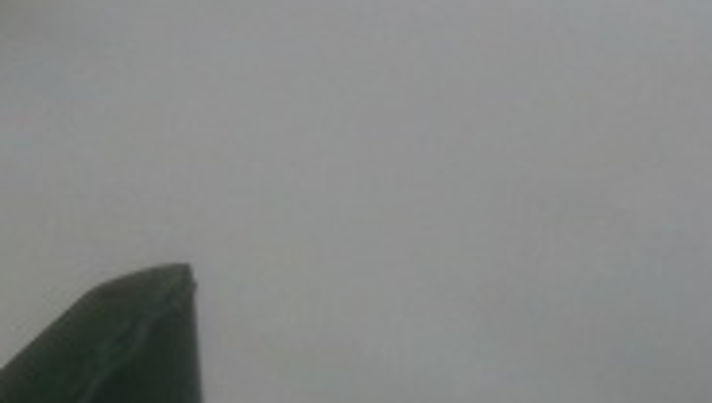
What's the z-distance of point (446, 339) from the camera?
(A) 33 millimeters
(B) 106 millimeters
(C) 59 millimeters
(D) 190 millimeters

D

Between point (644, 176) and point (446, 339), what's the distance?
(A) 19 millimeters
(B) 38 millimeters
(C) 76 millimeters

C

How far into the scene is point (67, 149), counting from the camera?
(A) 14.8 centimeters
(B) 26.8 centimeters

B

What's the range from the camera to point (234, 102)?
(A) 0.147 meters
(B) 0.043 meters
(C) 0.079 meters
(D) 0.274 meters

D

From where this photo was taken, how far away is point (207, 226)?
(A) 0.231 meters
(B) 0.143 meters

A

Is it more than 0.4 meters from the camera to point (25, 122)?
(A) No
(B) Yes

A

